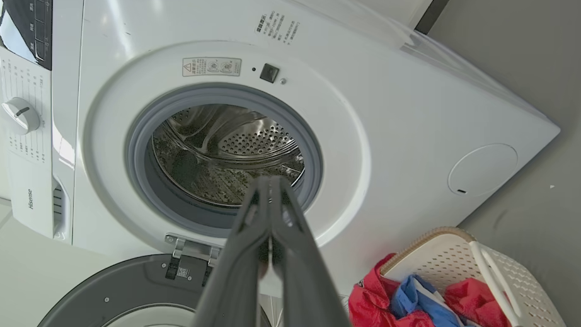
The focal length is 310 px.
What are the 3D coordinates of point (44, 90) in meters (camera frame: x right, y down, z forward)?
(-0.363, -0.109, 0.427)

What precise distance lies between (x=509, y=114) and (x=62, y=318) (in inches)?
31.60

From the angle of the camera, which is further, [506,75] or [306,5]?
[506,75]

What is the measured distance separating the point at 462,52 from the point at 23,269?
5.241 feet

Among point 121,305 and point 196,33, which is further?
point 121,305

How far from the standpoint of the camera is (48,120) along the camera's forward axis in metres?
0.46

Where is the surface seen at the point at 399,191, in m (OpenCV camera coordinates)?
(0.189, 0.048, 0.563)

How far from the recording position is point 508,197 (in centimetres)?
58.8

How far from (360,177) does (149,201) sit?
1.297 ft

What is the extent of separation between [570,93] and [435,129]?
0.26 meters

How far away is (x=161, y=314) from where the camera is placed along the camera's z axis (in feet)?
1.84

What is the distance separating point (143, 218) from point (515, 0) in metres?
0.93

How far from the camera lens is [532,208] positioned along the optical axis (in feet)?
1.78

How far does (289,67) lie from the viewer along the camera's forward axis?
1.414 ft

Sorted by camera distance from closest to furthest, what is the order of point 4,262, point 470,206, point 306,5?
point 306,5, point 470,206, point 4,262

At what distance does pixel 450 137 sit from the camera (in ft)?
1.64

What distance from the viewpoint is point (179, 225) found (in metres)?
0.62

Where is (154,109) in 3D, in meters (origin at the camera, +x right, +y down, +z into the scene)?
(-0.207, -0.083, 0.459)

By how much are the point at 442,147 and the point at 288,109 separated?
0.25 m

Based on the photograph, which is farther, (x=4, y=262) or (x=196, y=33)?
(x=4, y=262)

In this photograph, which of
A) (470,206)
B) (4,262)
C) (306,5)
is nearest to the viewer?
(306,5)

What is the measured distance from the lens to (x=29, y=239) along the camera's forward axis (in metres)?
1.15

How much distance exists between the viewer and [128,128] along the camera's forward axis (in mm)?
481
